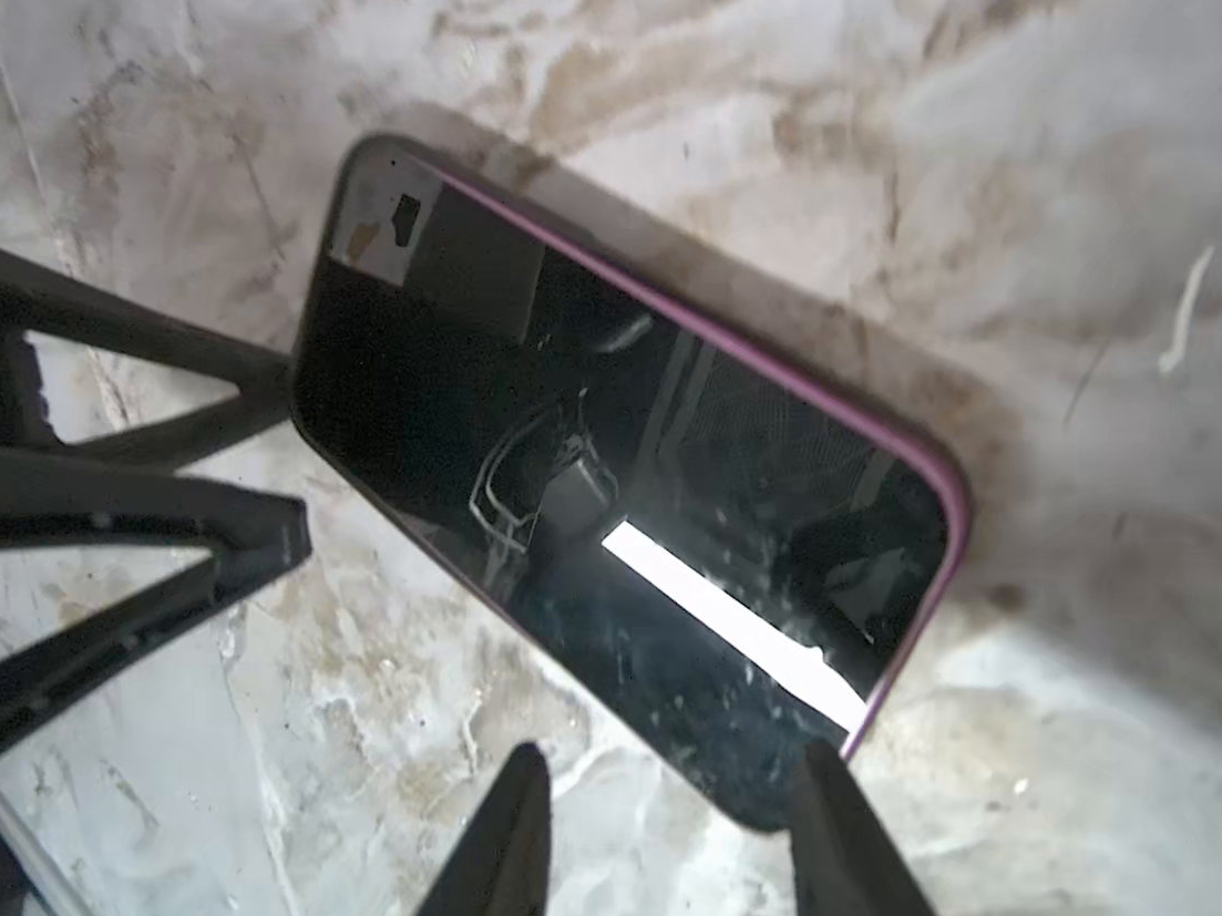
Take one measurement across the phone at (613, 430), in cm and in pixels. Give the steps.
True size ≈ 7.6 cm
Endpoints: (505, 618), (688, 303)
Size in pixels = √((688 − 505)² + (618 − 303)²) = 364 px
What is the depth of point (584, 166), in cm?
15.4
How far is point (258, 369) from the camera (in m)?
0.188
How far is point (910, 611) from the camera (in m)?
0.122
